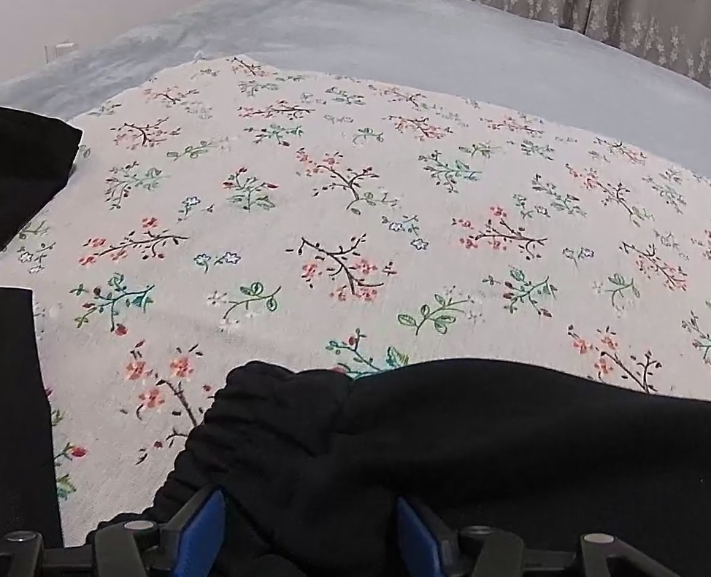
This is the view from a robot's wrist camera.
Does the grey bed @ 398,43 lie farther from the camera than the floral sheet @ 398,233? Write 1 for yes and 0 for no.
1
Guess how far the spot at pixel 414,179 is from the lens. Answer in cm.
34.7 cm
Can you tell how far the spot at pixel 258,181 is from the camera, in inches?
12.7 in
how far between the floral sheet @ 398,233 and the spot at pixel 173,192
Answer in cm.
13.6 cm
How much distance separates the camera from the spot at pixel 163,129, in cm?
37.8 cm
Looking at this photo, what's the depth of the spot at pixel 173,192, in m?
0.310 m
